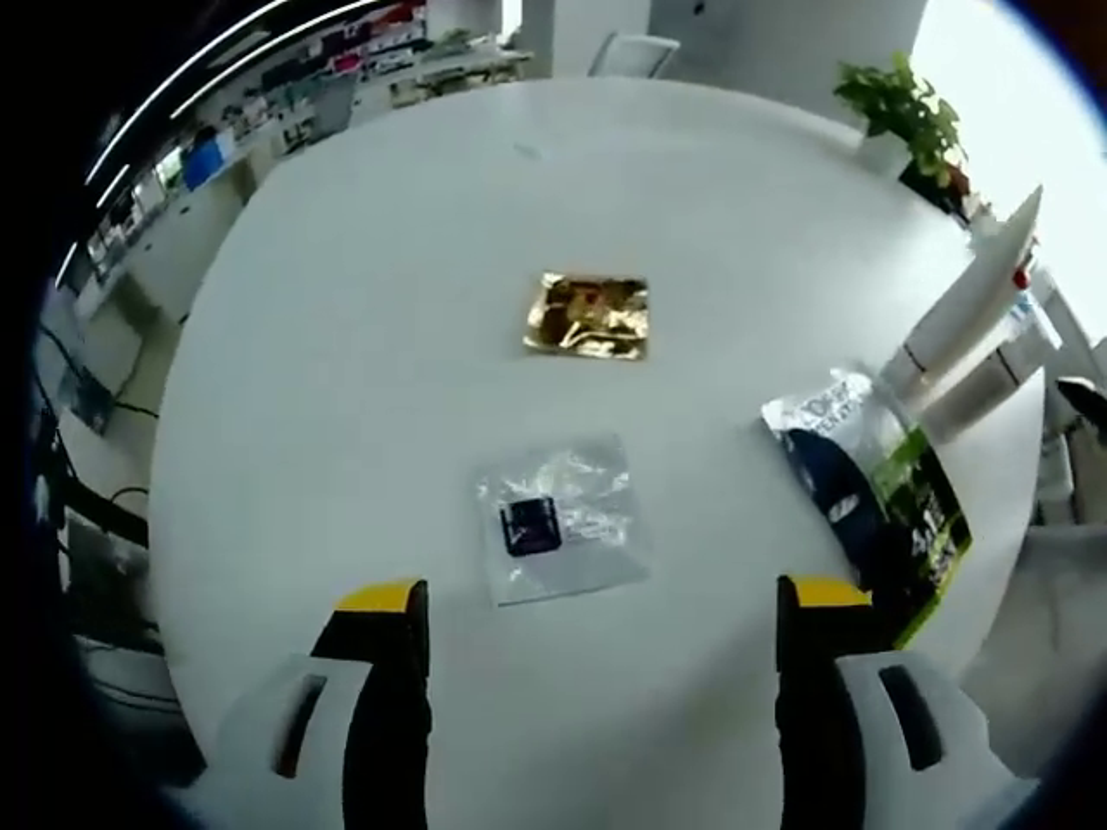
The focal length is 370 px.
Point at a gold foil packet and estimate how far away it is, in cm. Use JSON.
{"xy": [582, 315], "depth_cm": 19.3}
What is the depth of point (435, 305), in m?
0.195
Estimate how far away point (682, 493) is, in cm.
15.1
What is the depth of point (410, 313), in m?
0.192
